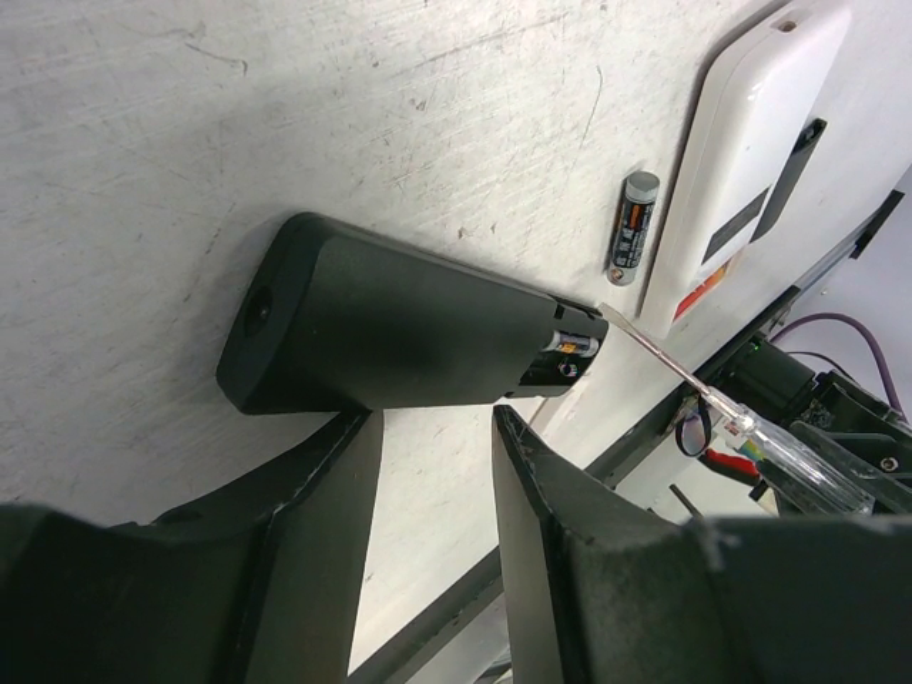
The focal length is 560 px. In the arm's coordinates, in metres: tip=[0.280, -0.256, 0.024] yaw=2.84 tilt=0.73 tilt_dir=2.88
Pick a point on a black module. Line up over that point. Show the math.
Black module: at (356, 319)
Going straight down, the gripper lands at: (433, 412)
Error right in the picture ≈ -0.017 m
Error up in the picture ≈ 0.049 m
Picture right, in the arm's axes = (cos(yaw), sin(yaw)) = (cos(2.84), sin(2.84)) = (-0.955, 0.297)
Picture up, in the arm's axes = (-sin(yaw), cos(yaw)) = (-0.297, -0.955)
Move = error right * picture right + error up * picture up = -0.017 * (-0.955, 0.297) + 0.049 * (-0.297, -0.955) = (0.002, -0.052) m
Goal = tip + move = (0.280, -0.256) + (0.002, -0.052) = (0.282, -0.308) m
Length of the move = sqrt(0.002^2 + (-0.052)^2) = 0.052 m
Lined up already (within 0.02 m)? 0.052 >= 0.02, so no
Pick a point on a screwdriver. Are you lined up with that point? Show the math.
Screwdriver: at (751, 435)
Going straight down, the gripper lands at: (433, 412)
Error right in the picture ≈ 0.098 m
Error up in the picture ≈ -0.047 m
Picture right, in the arm's axes = (cos(yaw), sin(yaw)) = (cos(2.84), sin(2.84)) = (-0.955, 0.297)
Picture up, in the arm's axes = (-sin(yaw), cos(yaw)) = (-0.297, -0.955)
Move = error right * picture right + error up * picture up = 0.098 * (-0.955, 0.297) + (-0.047) * (-0.297, -0.955) = (-0.080, 0.074) m
Goal = tip + move = (0.280, -0.256) + (-0.080, 0.074) = (0.200, -0.182) m
Length of the move = sqrt((-0.080)^2 + 0.074^2) = 0.109 m
Lined up (within 0.02 m)? 0.109 >= 0.02, so no
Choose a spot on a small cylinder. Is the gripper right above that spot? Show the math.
Small cylinder: at (641, 185)
Going straight down, the gripper lands at: (433, 412)
Error right in the picture ≈ 0.087 m
Error up in the picture ≈ 0.030 m
Picture right, in the arm's axes = (cos(yaw), sin(yaw)) = (cos(2.84), sin(2.84)) = (-0.955, 0.297)
Picture up, in the arm's axes = (-sin(yaw), cos(yaw)) = (-0.297, -0.955)
Move = error right * picture right + error up * picture up = 0.087 * (-0.955, 0.297) + 0.030 * (-0.297, -0.955) = (-0.092, -0.003) m
Goal = tip + move = (0.280, -0.256) + (-0.092, -0.003) = (0.188, -0.259) m
Length of the move = sqrt((-0.092)^2 + (-0.003)^2) = 0.092 m
Lined up (within 0.02 m)? 0.092 >= 0.02, so no
